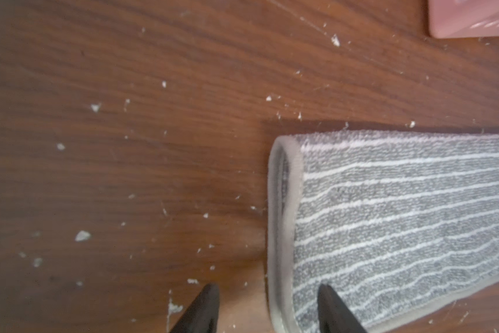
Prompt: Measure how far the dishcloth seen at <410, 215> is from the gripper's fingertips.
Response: 0.123 m

